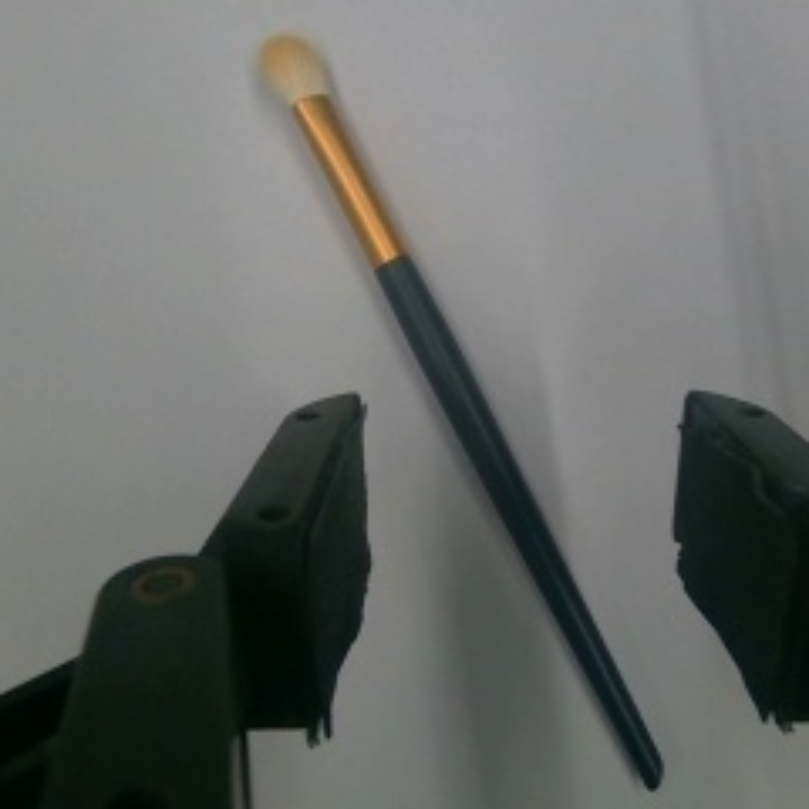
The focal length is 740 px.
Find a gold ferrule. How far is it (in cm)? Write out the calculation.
Location: (315, 109)
Opposite edges: (308, 99), (389, 262)
Span in the image = √((389 − 308)² + (262 − 99)²) = 182 px
Real span ≈ 3.4 cm
Distance = focal length × real span ÷ span in the image = 740 × 3.4 ÷ 182 = 13.8 cm
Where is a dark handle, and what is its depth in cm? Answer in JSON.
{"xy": [416, 308], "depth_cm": 13.7}
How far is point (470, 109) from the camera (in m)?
0.14
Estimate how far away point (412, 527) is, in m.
0.14
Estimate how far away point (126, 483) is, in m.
0.14
